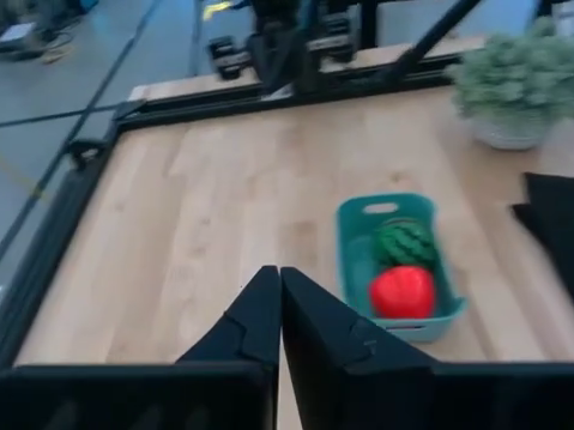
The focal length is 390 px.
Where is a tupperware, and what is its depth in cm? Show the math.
Location: (360, 266)
Edges: (371, 196), (417, 340)
Size in pixels = √((417 - 371)² + (340 - 196)²) = 151 px
Physical size ≈ 15.9 cm
Distance = focal length × physical size / size in pixels = 390 × 15.9 / 151 = 41.1 cm
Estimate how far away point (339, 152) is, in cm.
58.5
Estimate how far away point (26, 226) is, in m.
1.953
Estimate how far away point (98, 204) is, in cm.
60.6
